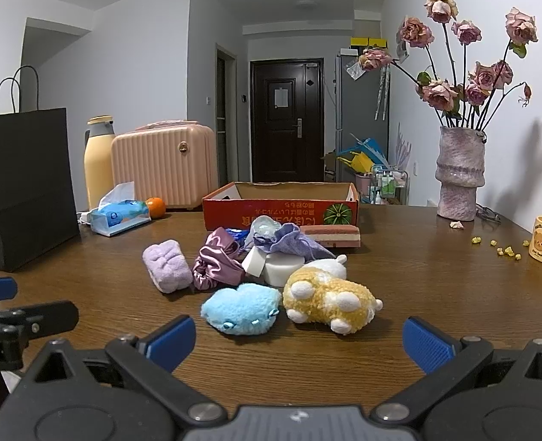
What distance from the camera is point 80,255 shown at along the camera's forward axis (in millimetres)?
580

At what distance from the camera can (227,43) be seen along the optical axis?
3855 mm

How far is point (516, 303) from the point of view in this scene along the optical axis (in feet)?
1.083

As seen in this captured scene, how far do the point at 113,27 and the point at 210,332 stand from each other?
12.552 ft

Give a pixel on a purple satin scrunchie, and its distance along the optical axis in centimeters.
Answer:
[216, 266], 43.2 centimeters

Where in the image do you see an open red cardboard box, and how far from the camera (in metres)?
(280, 208), 0.645 metres

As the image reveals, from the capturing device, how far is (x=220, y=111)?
406.4cm

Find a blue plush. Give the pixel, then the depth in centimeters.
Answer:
(242, 308), 31.9 centimeters

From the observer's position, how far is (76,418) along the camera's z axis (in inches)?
1.77

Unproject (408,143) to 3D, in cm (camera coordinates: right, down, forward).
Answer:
(101.4, -59.5, 218.7)

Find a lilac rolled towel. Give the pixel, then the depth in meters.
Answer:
(167,266), 0.417 meters

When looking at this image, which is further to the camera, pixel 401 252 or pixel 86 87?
pixel 86 87

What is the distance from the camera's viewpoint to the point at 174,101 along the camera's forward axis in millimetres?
2938

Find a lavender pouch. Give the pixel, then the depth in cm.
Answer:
(289, 243), 43.0 cm

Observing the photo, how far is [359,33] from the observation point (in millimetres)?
3409

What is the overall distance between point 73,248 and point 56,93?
12.554 ft

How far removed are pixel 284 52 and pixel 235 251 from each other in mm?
4939

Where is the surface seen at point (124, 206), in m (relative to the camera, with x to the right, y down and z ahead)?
(-0.362, -0.038, 0.729)

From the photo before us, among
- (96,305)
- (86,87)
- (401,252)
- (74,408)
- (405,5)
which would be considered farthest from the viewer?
(86,87)

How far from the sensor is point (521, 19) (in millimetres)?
387

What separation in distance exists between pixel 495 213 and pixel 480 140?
0.676 ft
